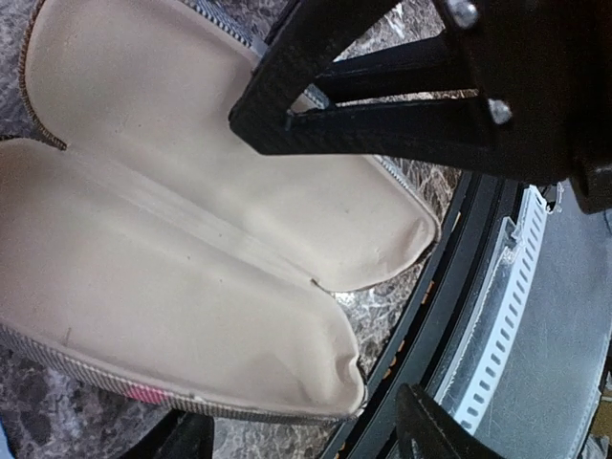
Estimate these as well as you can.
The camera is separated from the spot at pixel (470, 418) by 192 mm.
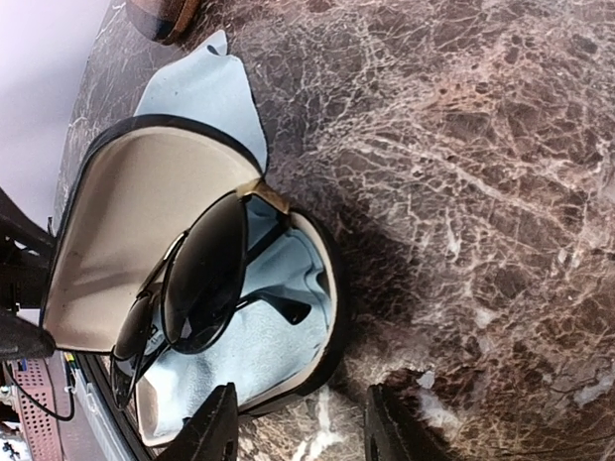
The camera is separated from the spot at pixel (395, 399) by 81 mm.
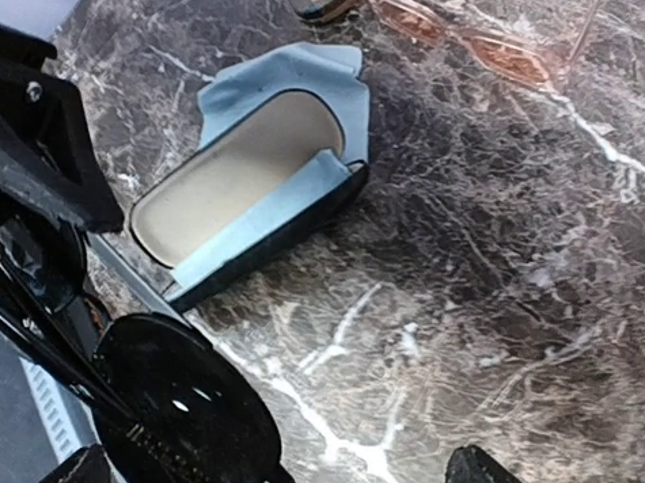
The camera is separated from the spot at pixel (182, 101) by 380 mm.
